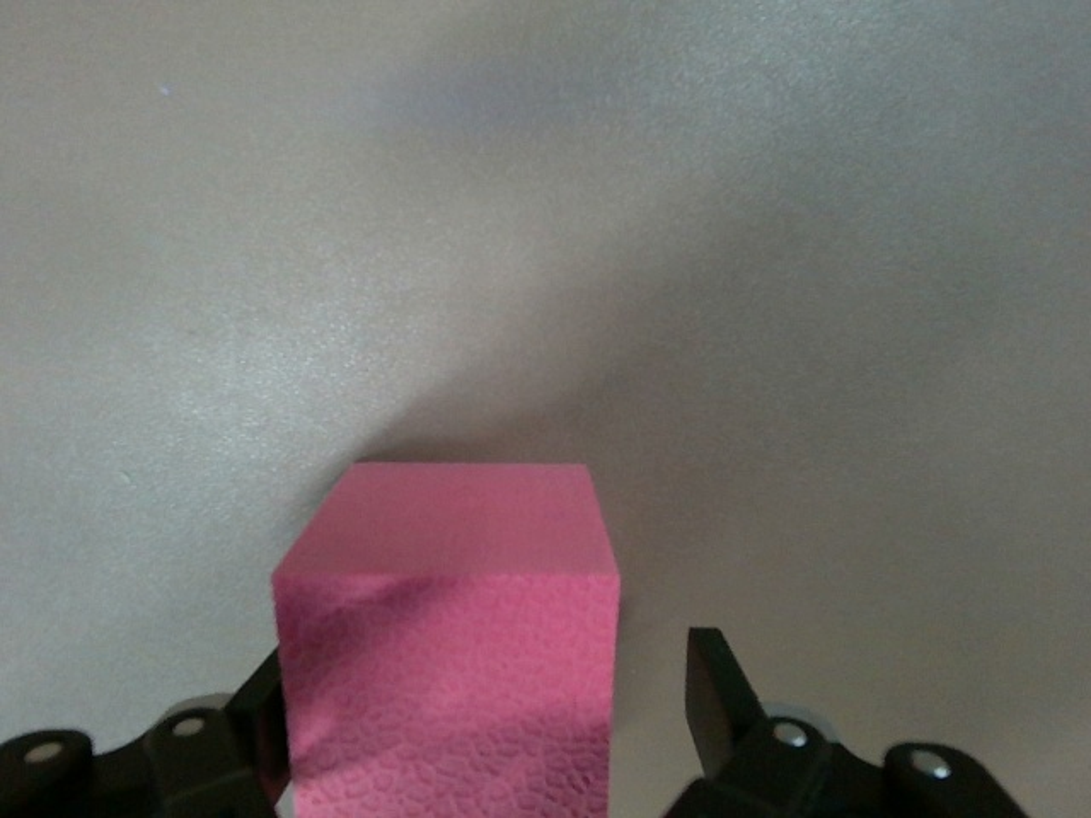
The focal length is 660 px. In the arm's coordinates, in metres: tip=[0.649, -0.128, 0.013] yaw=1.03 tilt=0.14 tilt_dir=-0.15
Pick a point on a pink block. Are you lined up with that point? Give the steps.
Pink block: at (445, 592)
Going straight down, the gripper lands at: (509, 666)
Gap right in the image ≈ -0.009 m
Gap up in the image ≈ 0.042 m
Image right, in the arm's axes = (cos(yaw), sin(yaw)) = (cos(1.03), sin(1.03)) = (0.515, 0.857)
Image up, in the arm's axes = (-sin(yaw), cos(yaw)) = (-0.857, 0.515)
Move = gap right × image right + gap up × image up = -0.009 × (0.515, 0.857) + 0.042 × (-0.857, 0.515) = (-0.041, 0.014) m
Target = tip + move = (0.649, -0.128) + (-0.041, 0.014) = (0.608, -0.114) m
Length of the move = √((-0.041)² + 0.014²) = 0.043 m
Lined up (within 0.02 m)? 0.043 ≥ 0.02, so no
